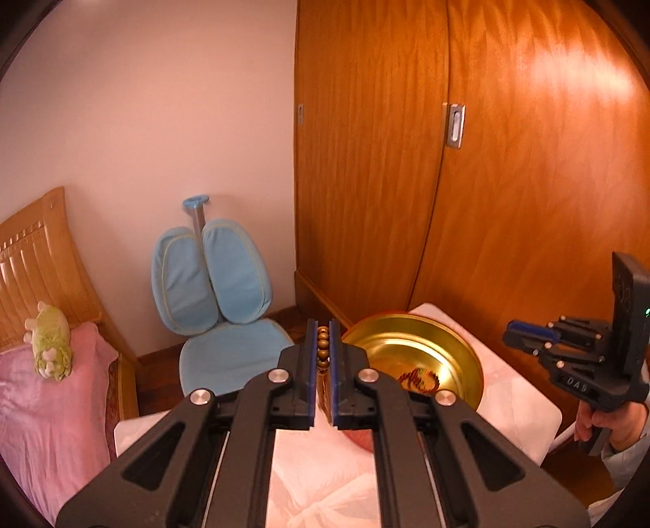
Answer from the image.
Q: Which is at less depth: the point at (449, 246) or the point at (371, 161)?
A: The point at (449, 246), I think.
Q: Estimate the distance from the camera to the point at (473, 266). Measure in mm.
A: The point at (473, 266) sits about 525 mm away.
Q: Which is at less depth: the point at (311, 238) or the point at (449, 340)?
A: The point at (449, 340) is nearer.
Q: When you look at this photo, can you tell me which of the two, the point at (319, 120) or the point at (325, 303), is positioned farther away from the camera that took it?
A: The point at (325, 303) is more distant.
